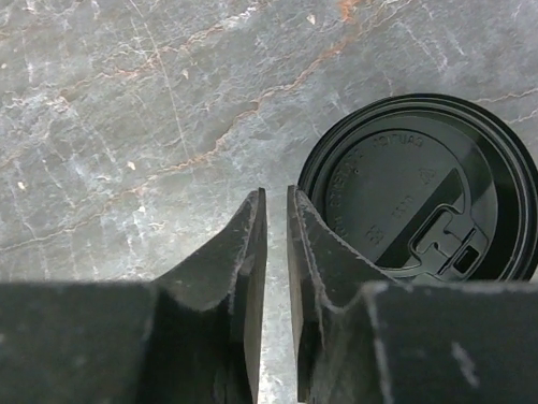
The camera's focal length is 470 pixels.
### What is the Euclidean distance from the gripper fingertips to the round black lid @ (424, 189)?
0.079 meters.

